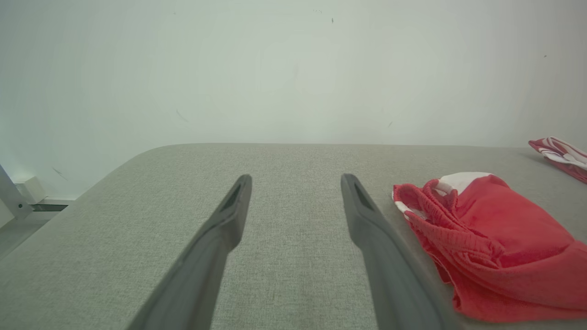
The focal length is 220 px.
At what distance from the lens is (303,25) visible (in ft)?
1.726

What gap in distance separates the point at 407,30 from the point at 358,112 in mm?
222

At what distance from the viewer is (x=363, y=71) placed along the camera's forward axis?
573 millimetres

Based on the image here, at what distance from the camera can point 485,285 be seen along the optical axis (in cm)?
17.5

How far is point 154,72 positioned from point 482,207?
73.6 centimetres

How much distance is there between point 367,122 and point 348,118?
58 mm

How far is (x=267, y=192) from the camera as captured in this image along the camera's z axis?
12.34 inches

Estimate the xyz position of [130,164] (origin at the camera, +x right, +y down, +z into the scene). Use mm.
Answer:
(-312, -19, 419)

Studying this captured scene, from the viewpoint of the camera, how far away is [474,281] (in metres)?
0.178

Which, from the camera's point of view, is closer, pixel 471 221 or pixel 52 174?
pixel 471 221

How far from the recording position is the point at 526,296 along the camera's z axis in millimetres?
165

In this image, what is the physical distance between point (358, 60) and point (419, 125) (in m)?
0.263

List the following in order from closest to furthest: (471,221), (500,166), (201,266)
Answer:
(201,266)
(471,221)
(500,166)

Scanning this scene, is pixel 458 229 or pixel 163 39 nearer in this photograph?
pixel 458 229

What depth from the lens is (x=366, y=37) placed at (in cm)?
53.7

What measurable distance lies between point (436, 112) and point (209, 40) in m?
0.642

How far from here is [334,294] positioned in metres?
0.197

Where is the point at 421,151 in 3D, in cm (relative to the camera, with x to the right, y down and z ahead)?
(26.5, -4.7, 45.1)

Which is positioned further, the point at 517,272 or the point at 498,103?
the point at 498,103

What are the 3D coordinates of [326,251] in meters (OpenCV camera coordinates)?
(0.035, 0.081, 0.231)

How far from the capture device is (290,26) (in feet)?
1.729

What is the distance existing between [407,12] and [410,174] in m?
0.425

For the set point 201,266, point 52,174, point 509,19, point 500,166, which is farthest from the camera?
point 52,174
